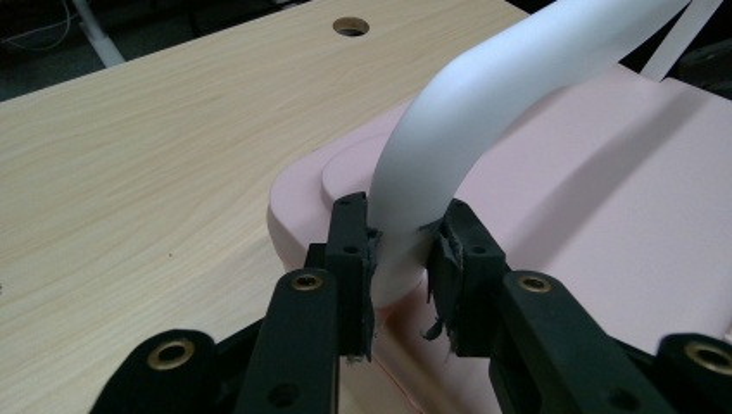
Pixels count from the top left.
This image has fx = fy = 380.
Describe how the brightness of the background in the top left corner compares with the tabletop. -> The top left corner is much darker than the tabletop.
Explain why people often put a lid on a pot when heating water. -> A lid traps heat and steam, so the water boils faster.
i need the depth for the spot at 147,181
Answer in cm. -> 33.2
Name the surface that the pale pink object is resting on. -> A light wood-grain tabletop.
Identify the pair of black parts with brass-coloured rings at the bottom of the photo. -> They are the jaws of a robotic or hand-held gripper.
